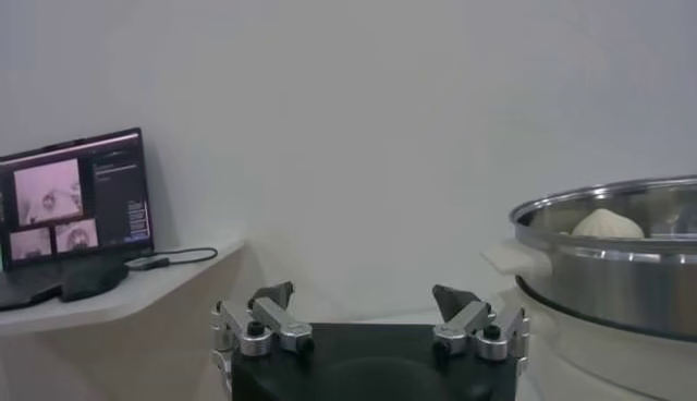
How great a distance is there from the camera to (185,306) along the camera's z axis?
783mm

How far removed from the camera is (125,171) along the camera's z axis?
2.398ft

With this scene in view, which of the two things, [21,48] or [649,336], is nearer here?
[649,336]

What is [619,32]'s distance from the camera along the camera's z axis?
0.605 m

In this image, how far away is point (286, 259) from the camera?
0.736 meters

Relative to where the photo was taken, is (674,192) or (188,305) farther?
(188,305)

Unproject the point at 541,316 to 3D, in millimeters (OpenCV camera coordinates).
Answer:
(190, 113, 352)

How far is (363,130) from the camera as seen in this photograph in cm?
68.5

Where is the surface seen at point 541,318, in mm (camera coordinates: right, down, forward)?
(189, 115, 352)

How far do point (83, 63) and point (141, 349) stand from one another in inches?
25.21

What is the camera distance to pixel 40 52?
76.9cm

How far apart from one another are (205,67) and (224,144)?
0.522 ft

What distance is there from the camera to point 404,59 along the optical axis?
661 mm

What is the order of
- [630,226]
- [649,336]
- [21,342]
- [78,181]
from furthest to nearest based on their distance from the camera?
[21,342], [78,181], [630,226], [649,336]

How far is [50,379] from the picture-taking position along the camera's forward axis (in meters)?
0.860

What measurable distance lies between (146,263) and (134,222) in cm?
18.8

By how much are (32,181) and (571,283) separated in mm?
994
